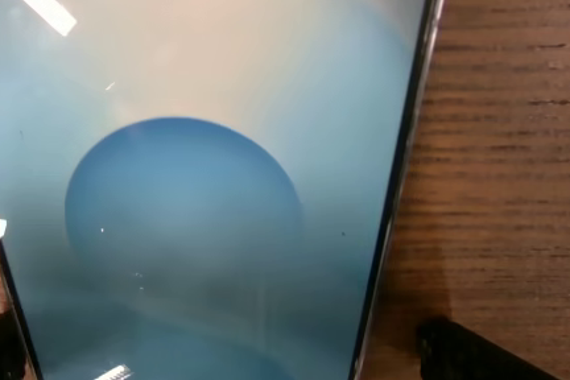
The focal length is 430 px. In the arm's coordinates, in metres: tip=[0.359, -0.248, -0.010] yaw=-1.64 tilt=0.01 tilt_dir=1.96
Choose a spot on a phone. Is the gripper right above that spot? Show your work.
Phone: at (185, 83)
Going straight down, the gripper lands at: (227, 340)
Offset right in the picture ~ -0.007 m
Offset up in the picture ~ 0.058 m
Picture right, in the arm's axes = (cos(yaw), sin(yaw)) = (cos(-1.64), sin(-1.64)) = (-0.069, -0.998)
Picture up, in the arm's axes = (-sin(yaw), cos(yaw)) = (0.998, -0.069)
Move = offset right * picture right + offset up * picture up = -0.007 * (-0.069, -0.998) + 0.058 * (0.998, -0.069) = (0.058, 0.003) m
New position = tip + move = (0.359, -0.248) + (0.058, 0.003) = (0.417, -0.245) m
Distance to move = sqrt(0.058**2 + 0.003**2) = 0.058 m
Lined up (within 0.02 m)? 0.058 >= 0.02, so no
